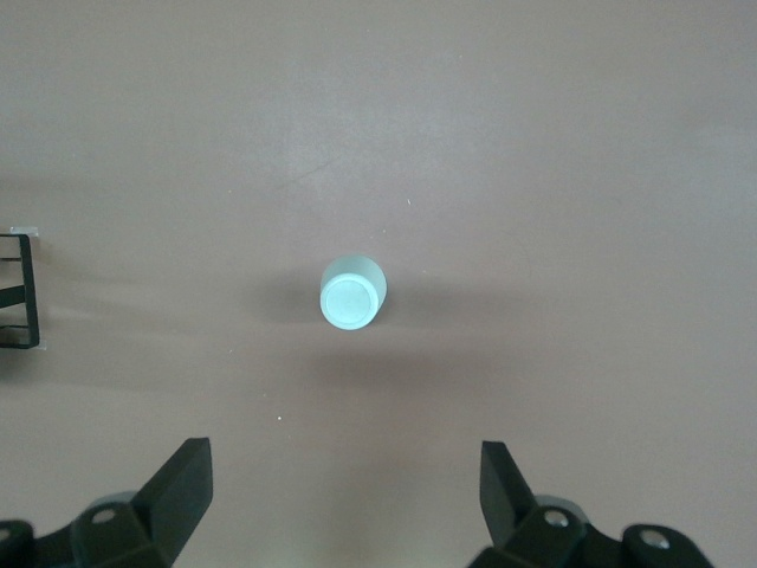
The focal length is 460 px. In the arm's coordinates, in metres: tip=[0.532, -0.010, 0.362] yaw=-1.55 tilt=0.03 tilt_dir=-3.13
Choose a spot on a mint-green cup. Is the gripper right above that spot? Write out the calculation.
Mint-green cup: pixel (353, 296)
Spot straight below the gripper: (367, 306)
Error right in the image ≈ -0.014 m
Error up in the image ≈ 0.010 m
Image right, in the arm's axes = (cos(yaw), sin(yaw)) = (cos(-1.55), sin(-1.55)) = (0.021, -1.000)
Image up, in the arm's axes = (-sin(yaw), cos(yaw)) = (1.000, 0.021)
Move = error right × image right + error up × image up = -0.014 × (0.021, -1.000) + 0.010 × (1.000, 0.021) = (0.010, 0.014) m
Goal = tip + move = (0.532, -0.010) + (0.010, 0.014) = (0.542, 0.004) m
Length of the move = √(0.010² + 0.014²) = 0.017 m
Lined up (within 0.02 m)? 0.017 < 0.02, so yes
